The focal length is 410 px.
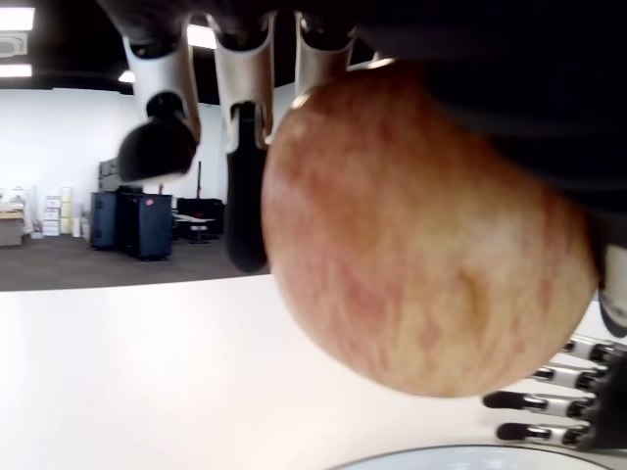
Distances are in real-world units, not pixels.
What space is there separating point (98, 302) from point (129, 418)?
31.6cm

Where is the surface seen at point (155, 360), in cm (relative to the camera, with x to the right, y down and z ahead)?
(-14.3, 11.5, 34.3)

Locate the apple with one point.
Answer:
(421, 236)

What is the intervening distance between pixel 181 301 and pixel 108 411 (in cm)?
32.2

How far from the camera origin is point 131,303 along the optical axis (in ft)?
1.70

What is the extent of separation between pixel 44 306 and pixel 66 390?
253mm

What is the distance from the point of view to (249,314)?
20.50 inches

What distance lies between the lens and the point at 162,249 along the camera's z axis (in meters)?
4.10

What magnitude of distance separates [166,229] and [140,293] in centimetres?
375.8

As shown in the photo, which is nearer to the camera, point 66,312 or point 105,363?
point 105,363

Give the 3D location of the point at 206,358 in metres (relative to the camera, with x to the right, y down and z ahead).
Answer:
(-0.099, 0.115, 0.365)

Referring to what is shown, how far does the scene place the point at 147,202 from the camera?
3928 millimetres

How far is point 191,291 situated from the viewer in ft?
2.03

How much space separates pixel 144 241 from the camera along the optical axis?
3952 millimetres

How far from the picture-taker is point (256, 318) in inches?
19.82

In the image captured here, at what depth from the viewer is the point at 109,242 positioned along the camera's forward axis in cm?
431.2

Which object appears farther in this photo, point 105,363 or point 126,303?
point 126,303
